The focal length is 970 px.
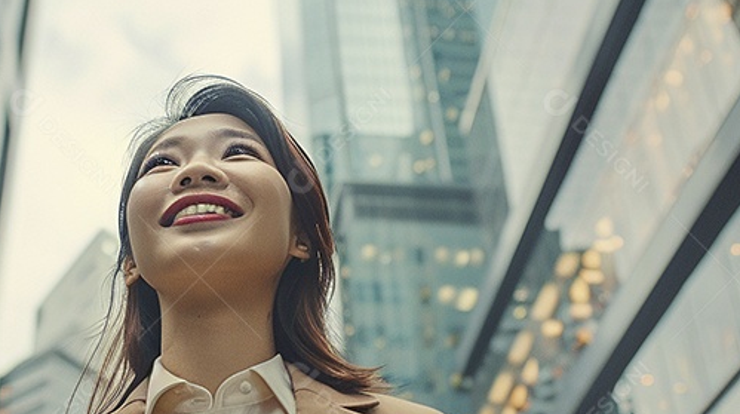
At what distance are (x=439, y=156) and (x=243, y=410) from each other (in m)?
23.3

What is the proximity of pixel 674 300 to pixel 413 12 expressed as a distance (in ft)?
50.4

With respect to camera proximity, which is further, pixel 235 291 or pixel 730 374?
pixel 730 374

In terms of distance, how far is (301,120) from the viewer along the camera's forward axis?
4771 centimetres

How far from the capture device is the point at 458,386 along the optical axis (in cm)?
2342

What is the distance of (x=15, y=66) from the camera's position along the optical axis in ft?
113

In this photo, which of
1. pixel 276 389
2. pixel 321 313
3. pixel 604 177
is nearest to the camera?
pixel 276 389

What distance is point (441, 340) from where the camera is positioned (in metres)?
23.9

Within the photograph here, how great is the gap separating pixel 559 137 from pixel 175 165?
51.3 feet

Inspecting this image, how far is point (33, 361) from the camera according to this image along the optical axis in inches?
677

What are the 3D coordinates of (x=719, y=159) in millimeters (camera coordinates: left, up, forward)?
(-4050, 526, 12491)

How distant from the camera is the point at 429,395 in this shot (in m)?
23.5

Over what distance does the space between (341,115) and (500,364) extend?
15.7m

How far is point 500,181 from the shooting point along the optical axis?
21.3m

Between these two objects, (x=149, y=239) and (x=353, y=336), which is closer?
(x=149, y=239)

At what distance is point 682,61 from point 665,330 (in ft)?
12.4

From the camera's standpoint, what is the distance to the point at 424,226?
24.7 m

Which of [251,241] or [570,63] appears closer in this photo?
[251,241]

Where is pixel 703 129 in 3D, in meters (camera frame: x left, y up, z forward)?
(-4.08, 0.93, 13.20)

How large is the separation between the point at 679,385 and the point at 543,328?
4564mm

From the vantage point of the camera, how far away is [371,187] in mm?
26246

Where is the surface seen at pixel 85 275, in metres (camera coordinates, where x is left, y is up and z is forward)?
(3.05, -0.72, 10.13)

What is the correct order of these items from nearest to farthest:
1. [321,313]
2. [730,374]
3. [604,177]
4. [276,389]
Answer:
[276,389] < [321,313] < [730,374] < [604,177]
